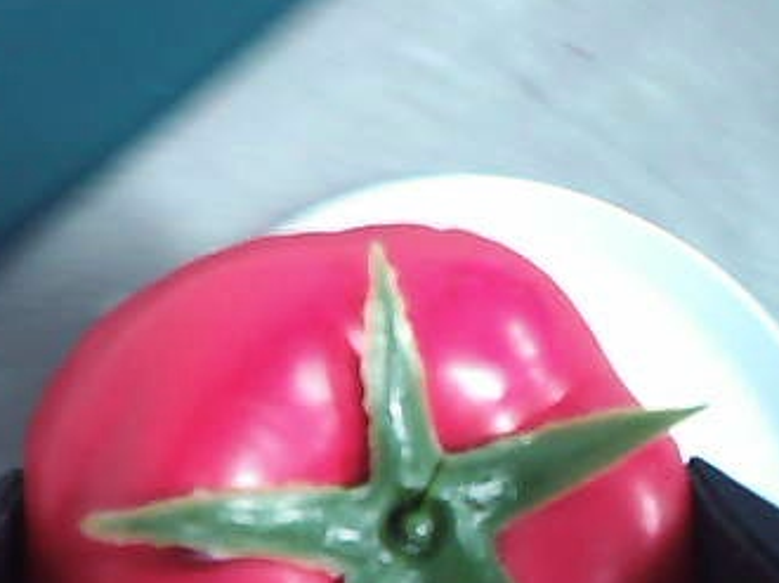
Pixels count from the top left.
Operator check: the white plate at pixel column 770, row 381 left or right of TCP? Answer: right
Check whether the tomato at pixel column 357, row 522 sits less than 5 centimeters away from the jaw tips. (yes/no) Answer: yes
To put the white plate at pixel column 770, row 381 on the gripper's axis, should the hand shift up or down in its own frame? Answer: down
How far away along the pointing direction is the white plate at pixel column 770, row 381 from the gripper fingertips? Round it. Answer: 16 centimeters
